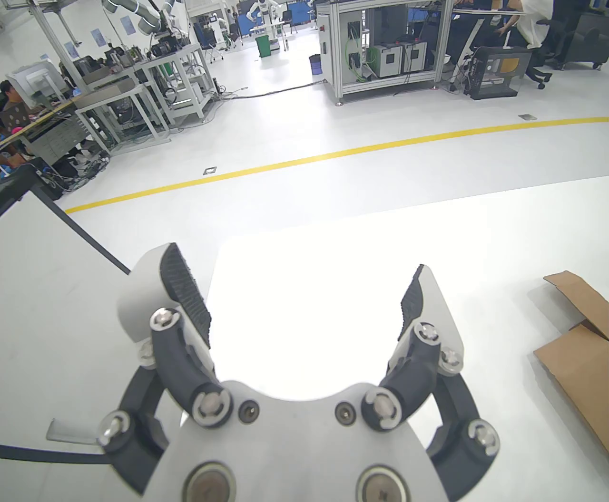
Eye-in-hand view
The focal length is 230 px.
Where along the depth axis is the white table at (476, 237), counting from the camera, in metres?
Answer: 0.38 m.
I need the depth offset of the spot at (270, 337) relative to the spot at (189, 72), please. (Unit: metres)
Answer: -3.00 m.
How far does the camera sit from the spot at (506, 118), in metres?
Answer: 1.85 m.
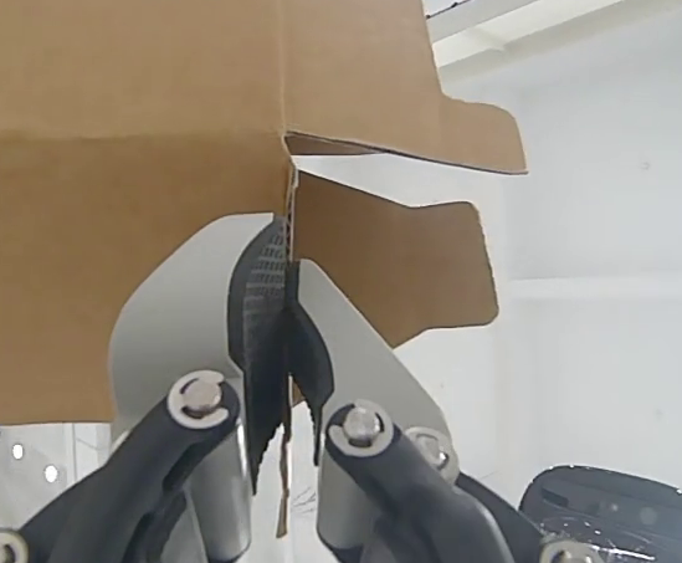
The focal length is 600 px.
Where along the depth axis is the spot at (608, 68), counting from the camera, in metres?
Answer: 6.32 m.
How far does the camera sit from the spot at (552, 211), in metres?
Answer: 6.87 m.
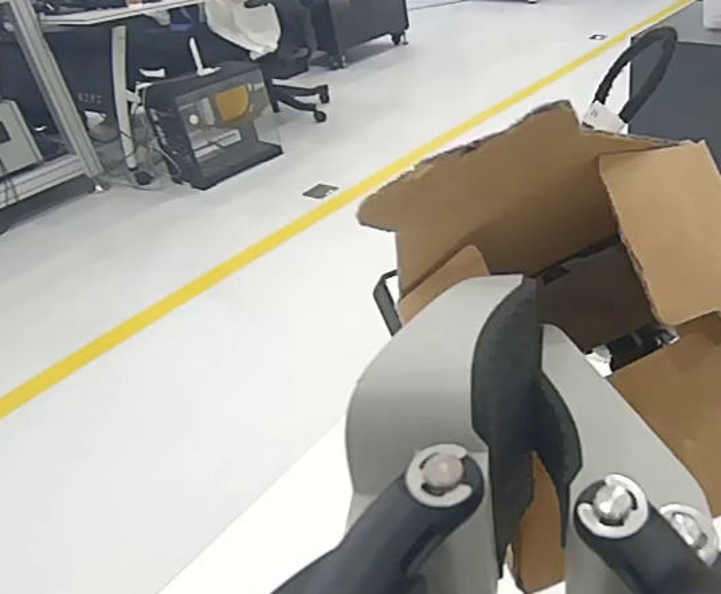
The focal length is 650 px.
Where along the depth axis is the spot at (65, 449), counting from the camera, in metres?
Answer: 1.85 m.
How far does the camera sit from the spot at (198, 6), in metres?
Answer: 3.31 m.
